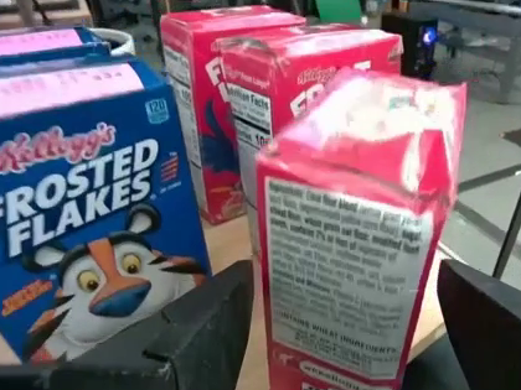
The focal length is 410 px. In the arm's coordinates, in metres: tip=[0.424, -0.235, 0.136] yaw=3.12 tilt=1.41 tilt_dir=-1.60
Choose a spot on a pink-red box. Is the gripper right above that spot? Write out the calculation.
Pink-red box: pixel (357, 242)
Where the gripper would land: (357, 283)
Offset right in the image ≈ -0.003 m
Offset up in the image ≈ -0.016 m (as if seen from straight overhead; perspective puts the point's pixel above the landing spot)
Image right, in the arm's axes = (cos(yaw), sin(yaw)) = (cos(3.12), sin(3.12)) = (-1.000, 0.022)
Image up, in the arm's axes = (-sin(yaw), cos(yaw)) = (-0.022, -1.000)
Move = offset right × image right + offset up × image up = -0.003 × (-1.000, 0.022) + (-0.016) × (-0.022, -1.000) = (0.003, 0.016) m
New position = tip + move = (0.424, -0.235) + (0.003, 0.016) = (0.427, -0.219) m
Distance to move = √(0.003² + 0.016²) = 0.016 m
Lined up (within 0.02 m)? 0.016 < 0.02, so yes
